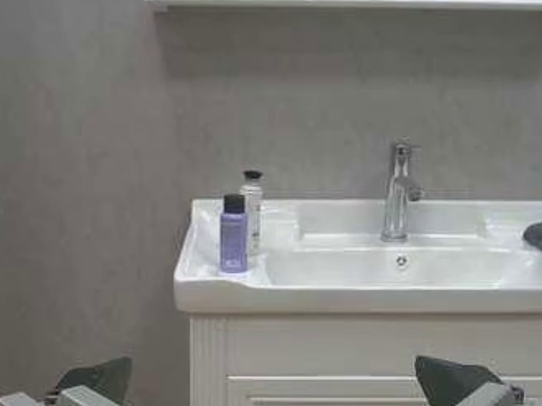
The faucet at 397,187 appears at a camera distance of 1.2m.
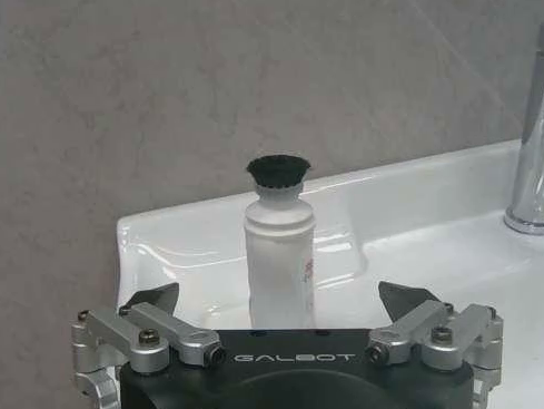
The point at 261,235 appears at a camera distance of 0.2m.
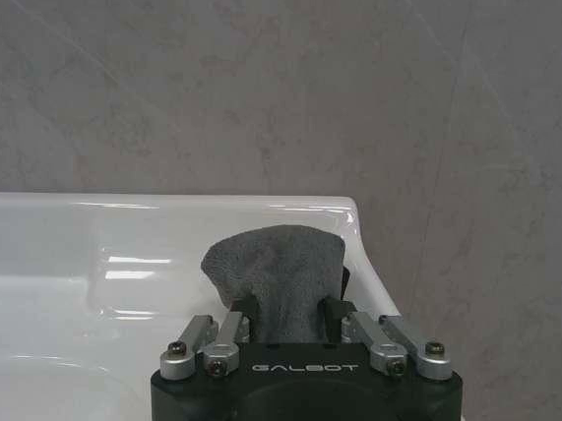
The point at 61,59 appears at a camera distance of 0.3m.
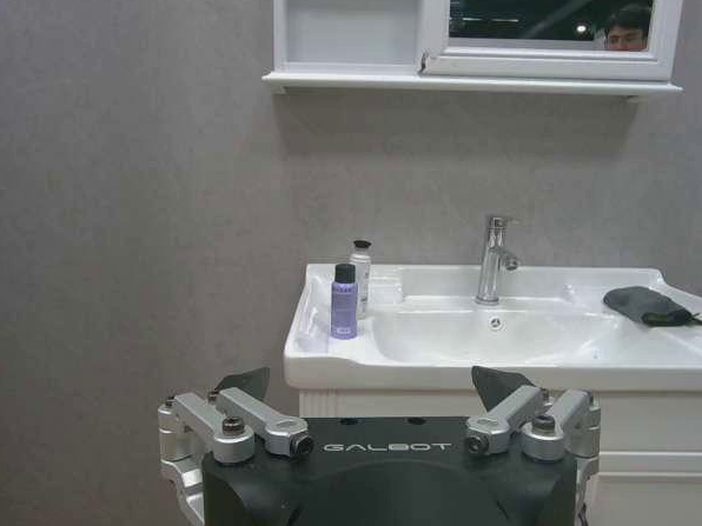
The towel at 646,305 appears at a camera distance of 0.9m.
